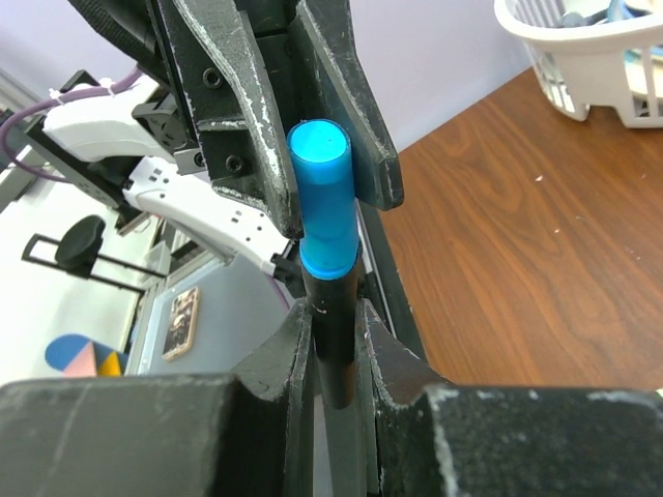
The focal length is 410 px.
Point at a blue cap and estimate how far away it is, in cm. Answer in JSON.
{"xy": [321, 150], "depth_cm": 9.0}
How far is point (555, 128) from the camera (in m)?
0.54
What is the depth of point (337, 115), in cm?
10.4
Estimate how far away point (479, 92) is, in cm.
69.9
